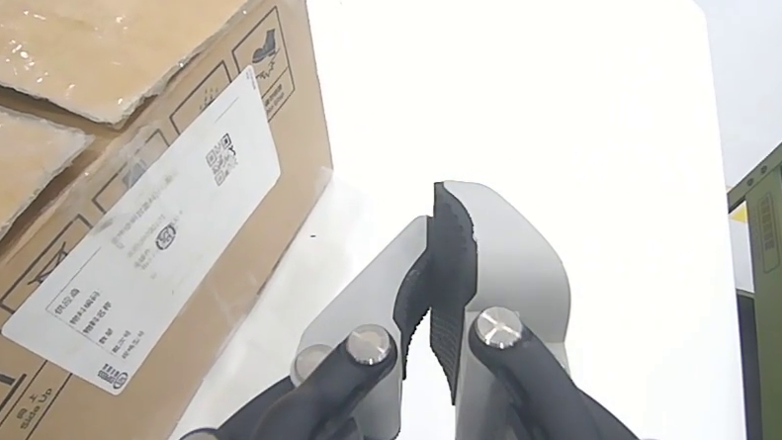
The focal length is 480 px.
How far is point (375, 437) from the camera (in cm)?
8.8
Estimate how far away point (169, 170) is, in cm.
17.7
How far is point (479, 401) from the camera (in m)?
0.086
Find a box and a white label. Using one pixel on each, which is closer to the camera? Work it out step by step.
Box: pixel (76, 159), depth ≈ 14.2 cm
White label: pixel (98, 314), depth ≈ 16.8 cm
Depths: 14.2 < 16.8
Answer: box
